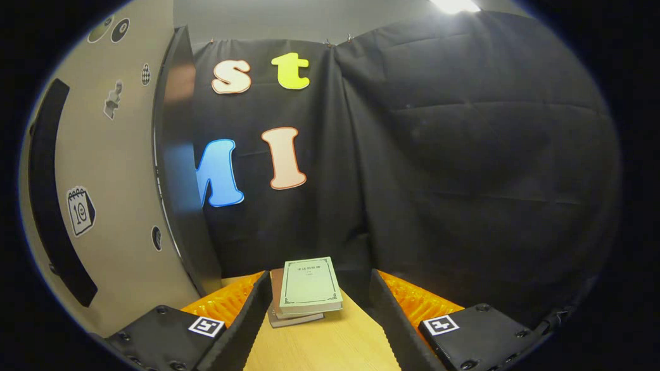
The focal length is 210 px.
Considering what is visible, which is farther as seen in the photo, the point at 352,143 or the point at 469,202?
the point at 352,143

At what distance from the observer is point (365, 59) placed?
2.637 feet

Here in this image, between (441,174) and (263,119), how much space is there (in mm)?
779

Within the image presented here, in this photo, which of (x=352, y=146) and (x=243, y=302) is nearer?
(x=243, y=302)

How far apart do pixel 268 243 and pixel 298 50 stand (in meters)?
1.183

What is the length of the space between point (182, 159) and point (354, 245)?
2.824ft

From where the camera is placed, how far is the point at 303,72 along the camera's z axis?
913 millimetres

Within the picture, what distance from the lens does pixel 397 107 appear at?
743mm

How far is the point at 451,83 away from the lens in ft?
1.843

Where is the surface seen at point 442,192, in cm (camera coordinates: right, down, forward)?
(42.0, 2.6, 67.0)

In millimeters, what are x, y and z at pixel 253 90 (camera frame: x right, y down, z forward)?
(-346, -501, 792)

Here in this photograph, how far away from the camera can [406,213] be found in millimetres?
796

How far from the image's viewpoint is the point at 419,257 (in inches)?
29.38

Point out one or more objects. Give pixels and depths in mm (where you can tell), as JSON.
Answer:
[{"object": "black cloth wall", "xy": [471, 159], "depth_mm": 576}, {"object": "wooden table", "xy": [319, 363]}]

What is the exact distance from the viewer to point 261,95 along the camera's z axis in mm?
812

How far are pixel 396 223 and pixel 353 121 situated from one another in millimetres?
555

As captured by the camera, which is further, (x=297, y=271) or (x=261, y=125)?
(x=261, y=125)

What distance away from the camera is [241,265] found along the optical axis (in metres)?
0.785
